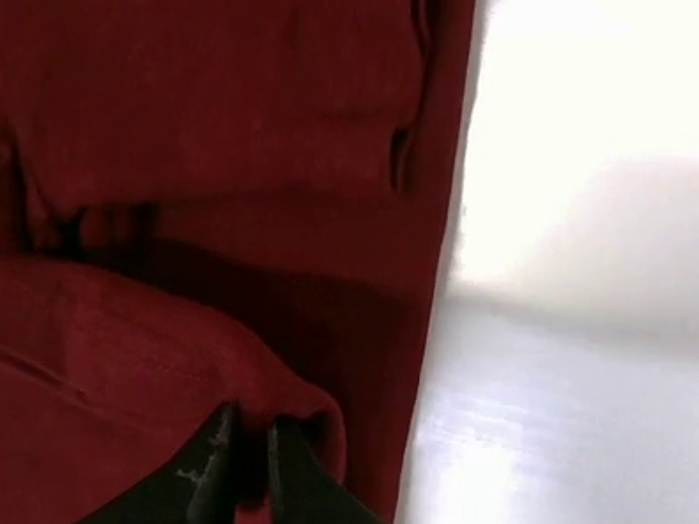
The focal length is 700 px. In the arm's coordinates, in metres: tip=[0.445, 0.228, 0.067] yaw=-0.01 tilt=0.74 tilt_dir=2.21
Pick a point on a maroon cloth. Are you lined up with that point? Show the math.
Maroon cloth: at (135, 179)
Going straight down, the gripper lands at: (252, 418)
Error right in the image ≈ -0.049 m
Error up in the image ≈ 0.046 m
Image right, in the arm's axes = (cos(yaw), sin(yaw)) = (cos(-0.01), sin(-0.01)) = (1.000, -0.010)
Image up, in the arm's axes = (-sin(yaw), cos(yaw)) = (0.010, 1.000)
Move = error right × image right + error up × image up = -0.049 × (1.000, -0.010) + 0.046 × (0.010, 1.000) = (-0.049, 0.046) m
Target = tip + move = (0.445, 0.228) + (-0.049, 0.046) = (0.396, 0.274) m
Length of the move = √((-0.049)² + 0.046²) = 0.067 m
Lined up (within 0.02 m)? 0.067 ≥ 0.02, so no
